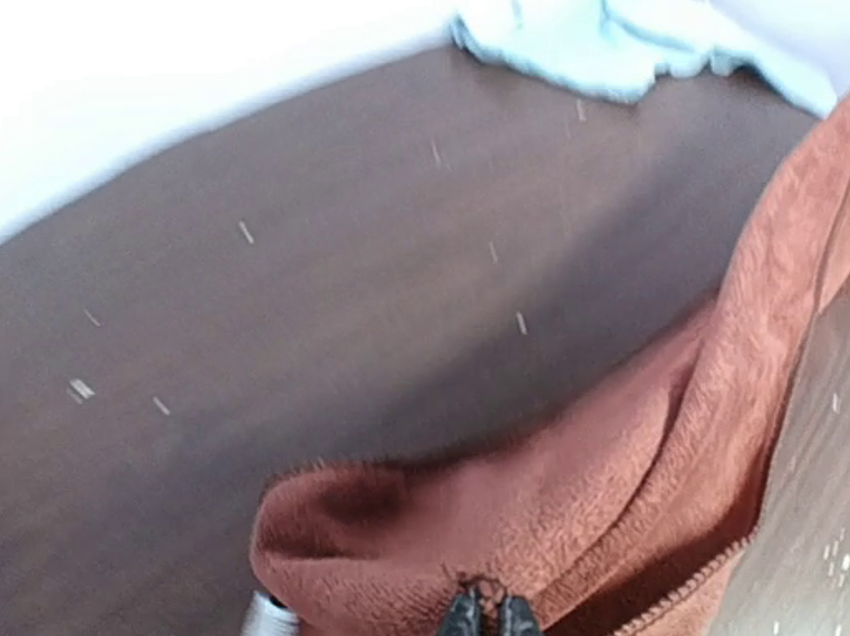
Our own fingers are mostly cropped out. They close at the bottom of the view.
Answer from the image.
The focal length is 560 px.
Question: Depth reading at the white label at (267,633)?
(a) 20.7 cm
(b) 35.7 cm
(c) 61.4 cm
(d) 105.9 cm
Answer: a

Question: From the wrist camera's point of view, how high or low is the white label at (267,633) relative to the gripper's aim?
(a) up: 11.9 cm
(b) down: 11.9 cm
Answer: b

